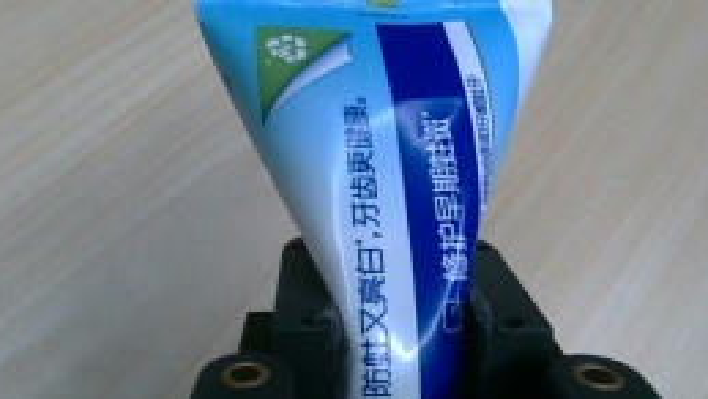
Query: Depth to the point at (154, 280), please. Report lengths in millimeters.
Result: The point at (154, 280) sits about 159 mm away.
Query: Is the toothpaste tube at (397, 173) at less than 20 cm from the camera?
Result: yes
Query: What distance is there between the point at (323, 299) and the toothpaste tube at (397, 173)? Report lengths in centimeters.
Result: Best guess: 2.1 cm.
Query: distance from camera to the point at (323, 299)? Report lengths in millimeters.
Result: 84 mm from the camera.
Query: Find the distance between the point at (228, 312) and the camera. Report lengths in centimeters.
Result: Estimated at 15.9 cm.
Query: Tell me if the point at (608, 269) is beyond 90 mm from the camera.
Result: yes
